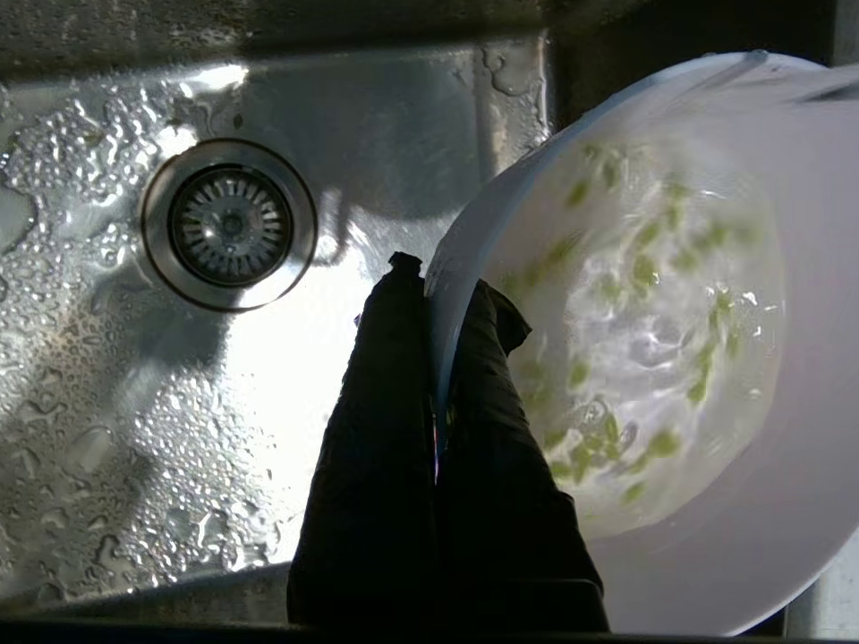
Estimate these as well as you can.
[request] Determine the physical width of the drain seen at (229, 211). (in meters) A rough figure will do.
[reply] 0.11
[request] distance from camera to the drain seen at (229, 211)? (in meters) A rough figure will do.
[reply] 0.38
